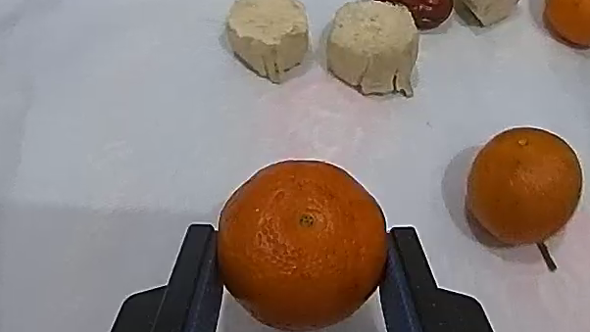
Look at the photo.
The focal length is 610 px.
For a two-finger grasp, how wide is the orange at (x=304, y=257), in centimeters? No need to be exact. Width-wise, the orange at (x=304, y=257) comes in at 3cm.
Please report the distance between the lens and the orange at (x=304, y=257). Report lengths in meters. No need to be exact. The depth of the orange at (x=304, y=257) is 0.10m.
